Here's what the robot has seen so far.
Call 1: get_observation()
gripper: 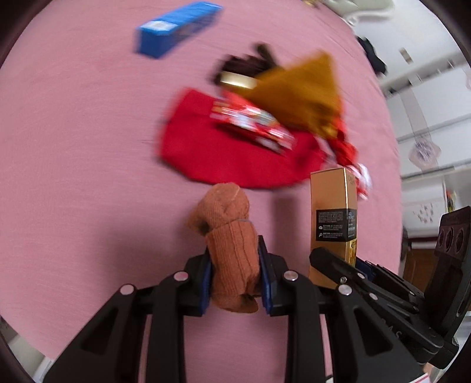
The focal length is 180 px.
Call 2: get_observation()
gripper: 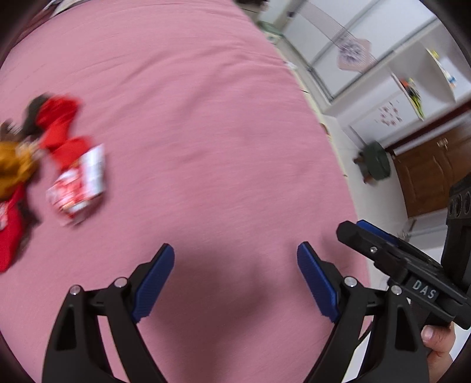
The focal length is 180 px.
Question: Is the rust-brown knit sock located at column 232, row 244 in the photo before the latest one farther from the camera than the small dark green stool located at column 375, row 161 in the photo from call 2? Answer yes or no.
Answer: No.

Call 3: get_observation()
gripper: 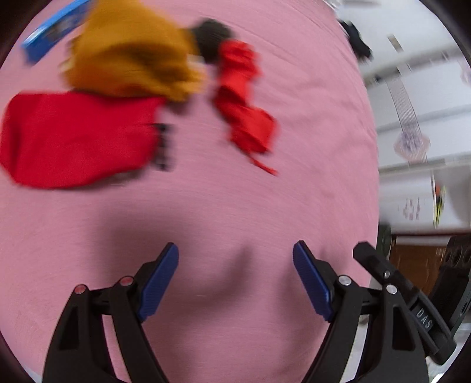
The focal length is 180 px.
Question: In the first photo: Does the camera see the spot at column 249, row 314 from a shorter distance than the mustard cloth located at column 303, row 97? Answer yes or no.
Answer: No.

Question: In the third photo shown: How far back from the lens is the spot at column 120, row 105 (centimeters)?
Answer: About 10 cm.

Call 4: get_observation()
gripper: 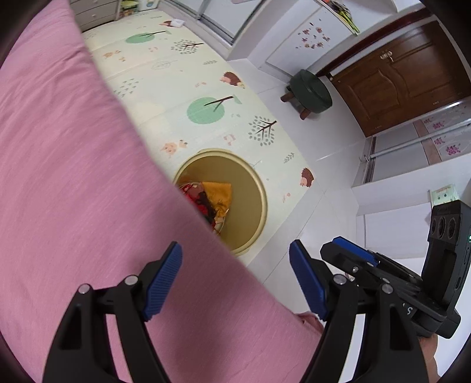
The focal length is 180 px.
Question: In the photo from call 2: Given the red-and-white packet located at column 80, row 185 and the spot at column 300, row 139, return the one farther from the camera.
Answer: The spot at column 300, row 139.

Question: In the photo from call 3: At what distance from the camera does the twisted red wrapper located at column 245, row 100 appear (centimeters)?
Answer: About 15 cm.

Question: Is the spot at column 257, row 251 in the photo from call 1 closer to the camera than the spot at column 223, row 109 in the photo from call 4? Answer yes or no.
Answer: Yes.

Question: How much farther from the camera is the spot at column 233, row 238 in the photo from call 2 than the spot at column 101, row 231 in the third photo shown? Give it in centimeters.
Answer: 9 cm.

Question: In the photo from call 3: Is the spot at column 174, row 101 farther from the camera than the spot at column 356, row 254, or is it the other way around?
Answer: The spot at column 356, row 254.

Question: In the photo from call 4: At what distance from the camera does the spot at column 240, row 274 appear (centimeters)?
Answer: About 19 cm.

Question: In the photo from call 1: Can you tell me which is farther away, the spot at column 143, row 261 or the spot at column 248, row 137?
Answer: The spot at column 248, row 137.

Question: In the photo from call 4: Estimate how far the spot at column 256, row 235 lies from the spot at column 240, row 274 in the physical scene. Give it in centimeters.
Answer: About 32 cm.

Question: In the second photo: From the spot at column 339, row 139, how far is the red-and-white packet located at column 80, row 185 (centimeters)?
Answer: About 157 cm.

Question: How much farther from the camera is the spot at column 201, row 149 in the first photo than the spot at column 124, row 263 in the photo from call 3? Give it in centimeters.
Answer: 5 cm.

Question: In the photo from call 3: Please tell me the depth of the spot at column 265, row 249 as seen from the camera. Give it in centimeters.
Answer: About 17 cm.

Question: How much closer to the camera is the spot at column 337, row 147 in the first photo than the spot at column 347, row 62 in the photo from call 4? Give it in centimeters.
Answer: 107 cm.

